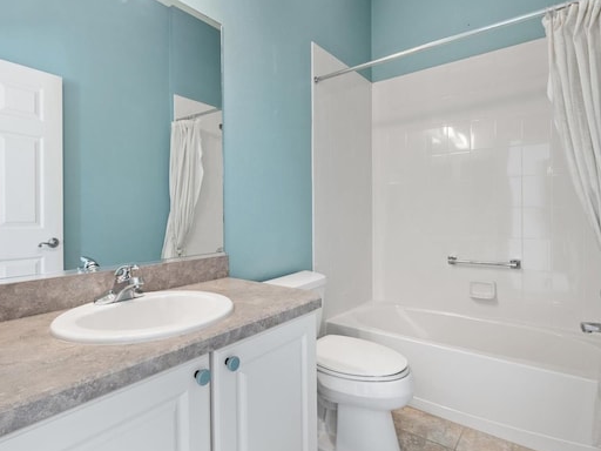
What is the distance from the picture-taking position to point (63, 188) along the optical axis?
1072mm

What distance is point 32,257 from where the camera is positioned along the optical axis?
1012 millimetres

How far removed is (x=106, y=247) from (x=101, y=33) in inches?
28.4

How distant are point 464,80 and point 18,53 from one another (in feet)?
7.85

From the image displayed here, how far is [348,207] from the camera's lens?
2463 mm

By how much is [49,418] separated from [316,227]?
5.51 feet

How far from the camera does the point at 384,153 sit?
2686 millimetres

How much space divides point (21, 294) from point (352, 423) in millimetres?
1346

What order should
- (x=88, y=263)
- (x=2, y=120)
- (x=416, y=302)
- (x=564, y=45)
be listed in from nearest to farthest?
(x=2, y=120)
(x=88, y=263)
(x=564, y=45)
(x=416, y=302)

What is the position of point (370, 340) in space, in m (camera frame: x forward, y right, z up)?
(2.06, 0.41, -0.68)

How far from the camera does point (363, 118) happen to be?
8.58 ft

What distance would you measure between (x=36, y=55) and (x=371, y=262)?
232 cm

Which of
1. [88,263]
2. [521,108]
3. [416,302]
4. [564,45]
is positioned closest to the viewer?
[88,263]

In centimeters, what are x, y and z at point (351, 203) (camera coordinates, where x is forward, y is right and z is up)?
(250, 37, 16)

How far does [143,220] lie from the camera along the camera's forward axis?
4.23 ft

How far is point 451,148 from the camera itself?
240 centimetres

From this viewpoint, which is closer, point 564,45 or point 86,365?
point 86,365

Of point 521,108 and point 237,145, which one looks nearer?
point 237,145

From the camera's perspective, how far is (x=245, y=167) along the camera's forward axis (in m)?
1.67

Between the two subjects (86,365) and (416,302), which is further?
(416,302)

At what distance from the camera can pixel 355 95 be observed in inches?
98.6

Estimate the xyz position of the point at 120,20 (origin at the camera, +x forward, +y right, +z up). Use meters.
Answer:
(1.21, -0.64, 0.72)

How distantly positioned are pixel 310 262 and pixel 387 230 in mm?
861
